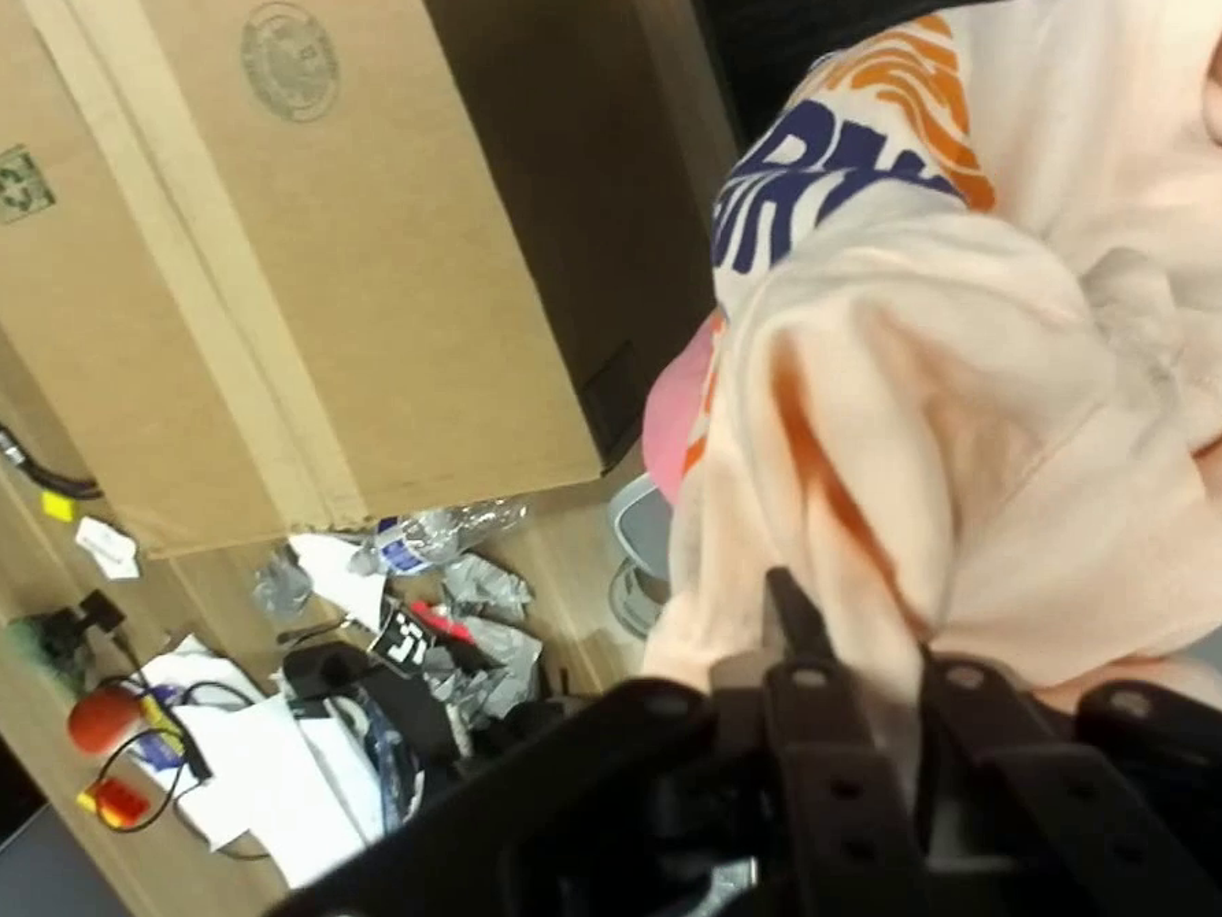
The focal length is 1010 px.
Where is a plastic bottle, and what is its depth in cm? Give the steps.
Position in the image: (421, 539)
Opposite edges: (376, 551), (520, 523)
Size in pixels = sqrt((520 - 376)**2 + (551 - 523)**2) = 147 px
Physical size ~ 13.2 cm
Depth = focal length * physical size / size in pixels = 1010 * 13.2 / 147 = 90.7 cm
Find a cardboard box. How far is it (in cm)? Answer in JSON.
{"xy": [323, 228], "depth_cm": 50.0}
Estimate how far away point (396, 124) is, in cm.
46.0
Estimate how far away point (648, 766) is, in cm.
11.0
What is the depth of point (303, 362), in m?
0.544
